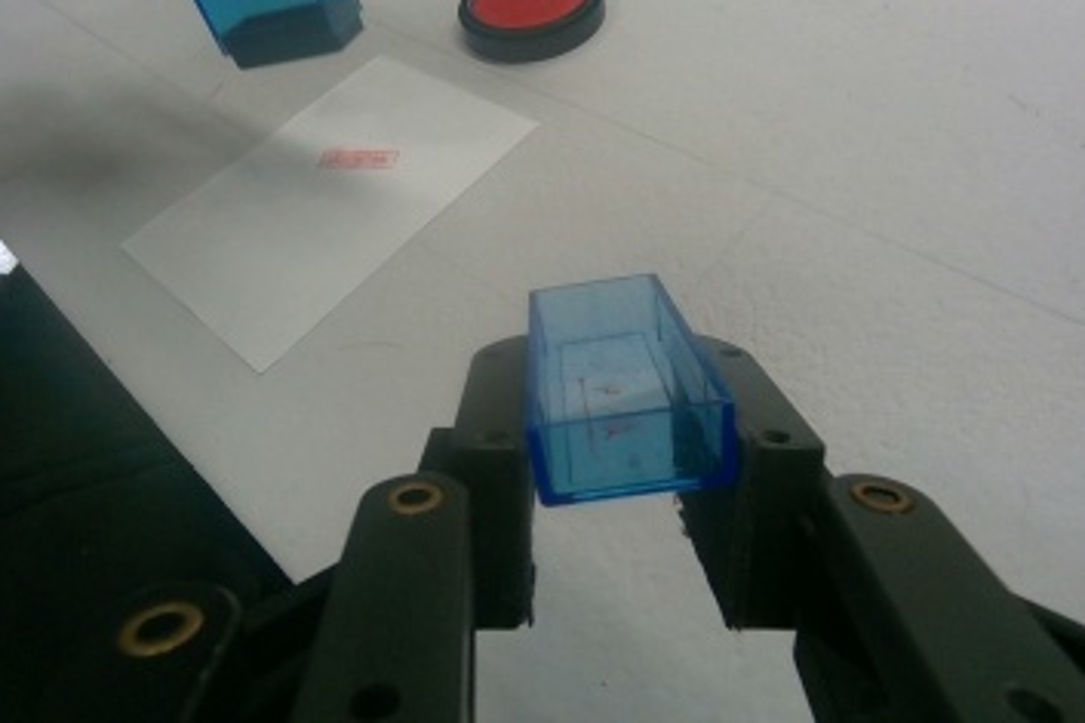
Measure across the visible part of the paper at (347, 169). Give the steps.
Real span: about 14.5 cm
Edge pixels: (192, 309), (443, 83)
Span in pixels = sqrt((443 - 192)^2 + (309 - 83)^2) = 338 px
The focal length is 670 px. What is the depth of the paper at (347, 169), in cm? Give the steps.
Depth = focal length * real span / span in pixels = 670 * 14.5 / 338 = 28.7 cm
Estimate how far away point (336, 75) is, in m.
0.319
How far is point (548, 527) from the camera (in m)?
0.185
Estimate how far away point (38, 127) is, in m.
0.336
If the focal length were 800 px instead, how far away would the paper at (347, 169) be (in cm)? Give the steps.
Depth = focal length * real span / span in pixels = 800 * 14.5 / 338 = 34.3 cm
